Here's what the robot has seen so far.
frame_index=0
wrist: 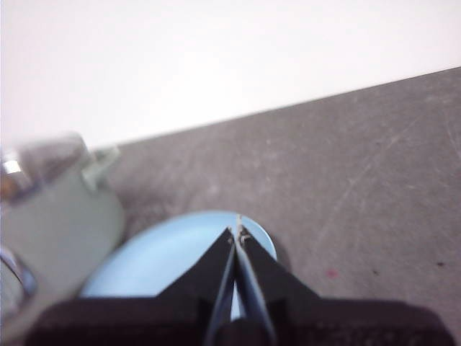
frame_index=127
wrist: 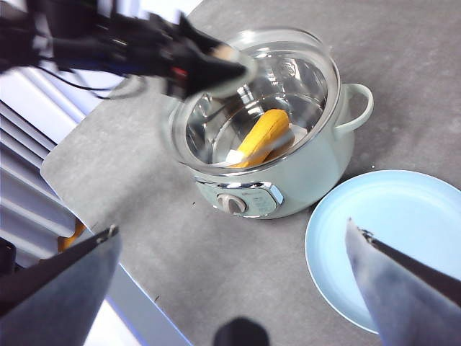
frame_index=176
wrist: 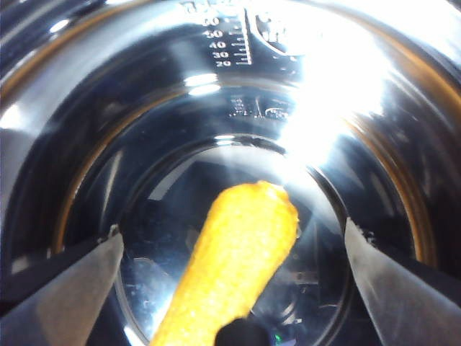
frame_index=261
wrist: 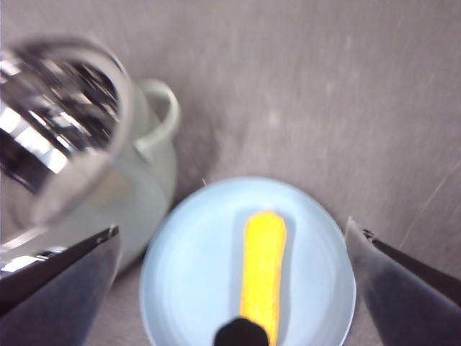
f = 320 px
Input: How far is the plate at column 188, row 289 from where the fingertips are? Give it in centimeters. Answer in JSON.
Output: {"estimate_cm": 21.7}
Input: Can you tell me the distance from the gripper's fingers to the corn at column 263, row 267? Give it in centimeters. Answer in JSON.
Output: {"estimate_cm": 16.7}
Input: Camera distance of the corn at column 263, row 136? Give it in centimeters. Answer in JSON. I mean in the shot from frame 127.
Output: {"estimate_cm": 46.2}
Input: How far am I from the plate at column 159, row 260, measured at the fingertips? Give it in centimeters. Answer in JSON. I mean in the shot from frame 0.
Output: {"estimate_cm": 27.0}
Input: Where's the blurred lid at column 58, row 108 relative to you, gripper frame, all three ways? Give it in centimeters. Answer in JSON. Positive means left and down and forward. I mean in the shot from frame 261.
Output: {"left_cm": 20.1, "down_cm": -0.5, "forward_cm": 25.7}
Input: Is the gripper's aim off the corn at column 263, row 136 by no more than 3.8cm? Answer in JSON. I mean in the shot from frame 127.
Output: {"estimate": false}
